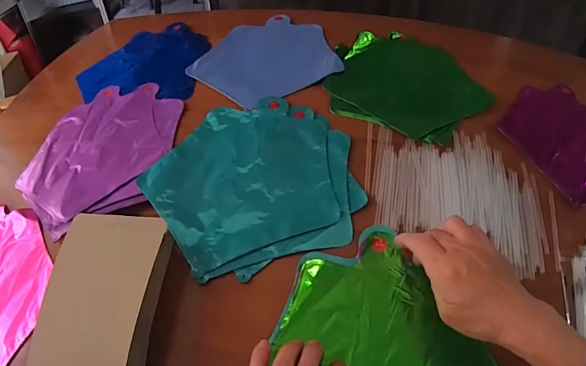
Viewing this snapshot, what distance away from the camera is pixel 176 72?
0.638 meters

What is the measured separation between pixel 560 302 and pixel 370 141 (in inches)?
11.75

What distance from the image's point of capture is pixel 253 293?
40.2 cm

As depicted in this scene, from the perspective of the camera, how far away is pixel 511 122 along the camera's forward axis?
535 millimetres

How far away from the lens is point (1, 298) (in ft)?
1.303

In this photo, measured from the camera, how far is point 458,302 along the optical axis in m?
0.305

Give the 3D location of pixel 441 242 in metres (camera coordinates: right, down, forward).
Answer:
(0.131, 0.051, 0.351)

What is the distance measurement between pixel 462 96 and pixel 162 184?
1.413 ft

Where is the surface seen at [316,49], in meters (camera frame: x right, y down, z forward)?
(0.034, -0.214, 0.641)

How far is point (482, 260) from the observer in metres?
0.320

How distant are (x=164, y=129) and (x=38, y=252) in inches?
9.17

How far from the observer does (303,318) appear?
1.226 ft

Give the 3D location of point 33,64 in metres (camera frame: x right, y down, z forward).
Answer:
(-1.245, -0.612, 1.669)

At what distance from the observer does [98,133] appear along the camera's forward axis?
22.09 inches

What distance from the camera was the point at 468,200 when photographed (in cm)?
43.3
